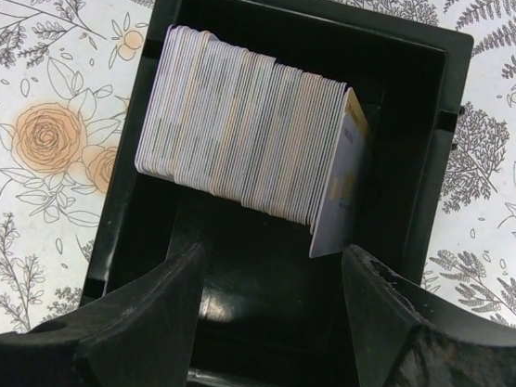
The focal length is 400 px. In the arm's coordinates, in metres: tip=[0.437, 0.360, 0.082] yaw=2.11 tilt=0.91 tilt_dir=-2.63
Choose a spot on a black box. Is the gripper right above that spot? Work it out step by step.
Black box: at (272, 354)
Going straight down, the gripper lands at: (268, 240)
Gap right in the picture ≈ 0.002 m
Gap up in the picture ≈ -0.061 m
Picture right, in the arm's axes = (cos(yaw), sin(yaw)) = (cos(2.11), sin(2.11)) = (-0.513, 0.858)
Picture up, in the arm's axes = (-sin(yaw), cos(yaw)) = (-0.858, -0.513)
Move = gap right · picture right + gap up · picture up = 0.002 · (-0.513, 0.858) + (-0.061) · (-0.858, -0.513) = (0.051, 0.033) m
New position = tip + move = (0.437, 0.360) + (0.051, 0.033) = (0.488, 0.393) m
Distance to move = √(0.051² + 0.033²) = 0.061 m
Lined up (within 0.02 m)? 0.061 ≥ 0.02, so no
